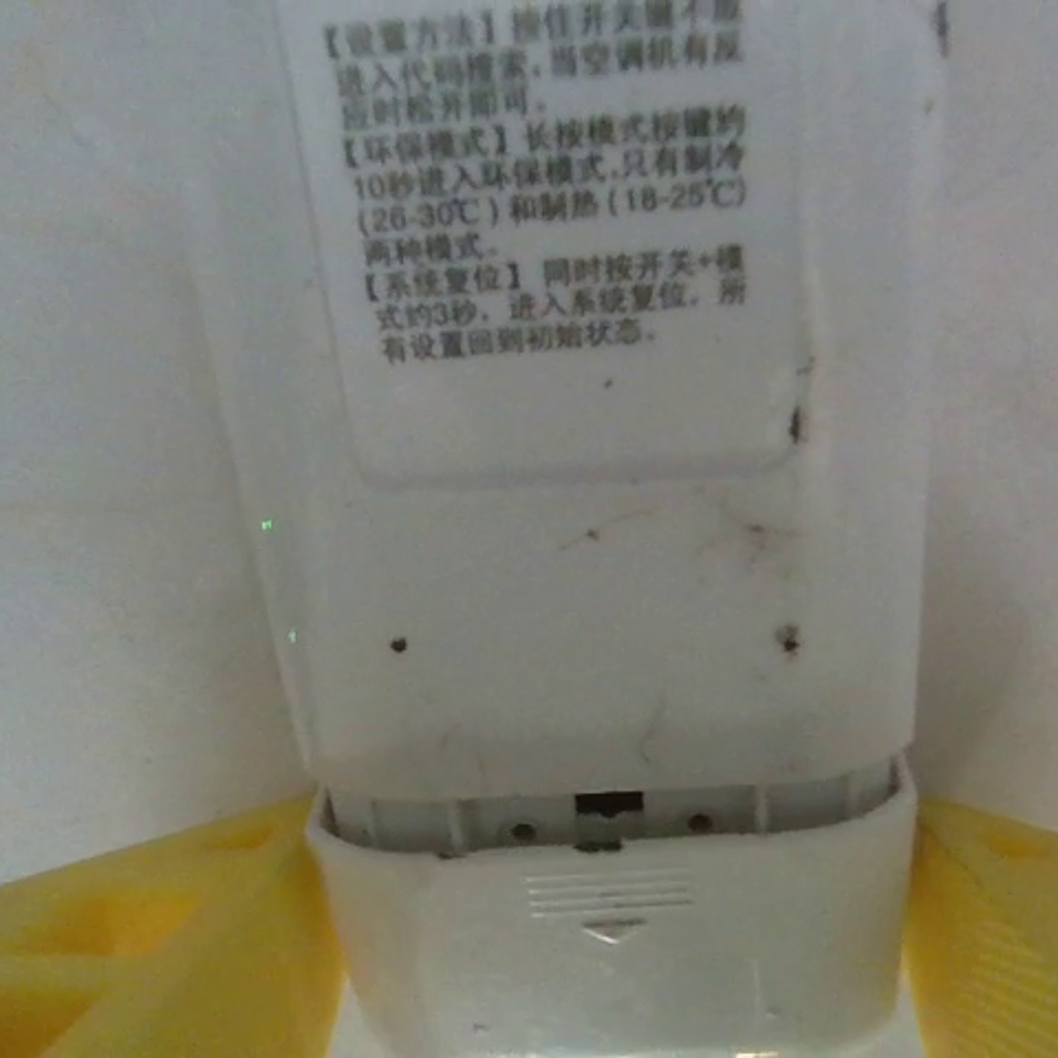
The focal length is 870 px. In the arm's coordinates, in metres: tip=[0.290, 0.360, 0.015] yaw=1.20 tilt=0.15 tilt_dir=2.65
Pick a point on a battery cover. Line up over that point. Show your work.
Battery cover: at (602, 918)
Where the gripper would land: (627, 838)
Error right in the picture ≈ -0.003 m
Error up in the picture ≈ 0.007 m, after correcting for the viewing angle (in raw pixels, the point is below the landing spot)
Picture right, in the arm's axes = (cos(yaw), sin(yaw)) = (cos(1.20), sin(1.20)) = (0.362, 0.932)
Picture up, in the arm's axes = (-sin(yaw), cos(yaw)) = (-0.932, 0.362)
Move = error right * picture right + error up * picture up = -0.003 * (0.362, 0.932) + 0.007 * (-0.932, 0.362) = (-0.008, 0.000) m
Target = tip + move = (0.290, 0.360) + (-0.008, 0.000) = (0.282, 0.360) m
Length of the move = sqrt((-0.008)^2 + 0.000^2) = 0.008 m
Lined up before the move (within 0.02 m)? 0.008 < 0.02, so yes
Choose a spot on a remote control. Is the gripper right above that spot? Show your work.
Remote control: at (609, 552)
Where the gripper would land: (627, 838)
Error right in the picture ≈ -0.002 m
Error up in the picture ≈ 0.040 m
Picture right, in the arm's axes = (cos(yaw), sin(yaw)) = (cos(1.20), sin(1.20)) = (0.362, 0.932)
Picture up, in the arm's axes = (-sin(yaw), cos(yaw)) = (-0.932, 0.362)
Move = error right * picture right + error up * picture up = -0.002 * (0.362, 0.932) + 0.040 * (-0.932, 0.362) = (-0.038, 0.013) m
Target = tip + move = (0.290, 0.360) + (-0.038, 0.013) = (0.252, 0.373) m
Length of the move = sqrt((-0.038)^2 + 0.013^2) = 0.040 m
Lined up (within 0.02 m)? 0.040 >= 0.02, so no
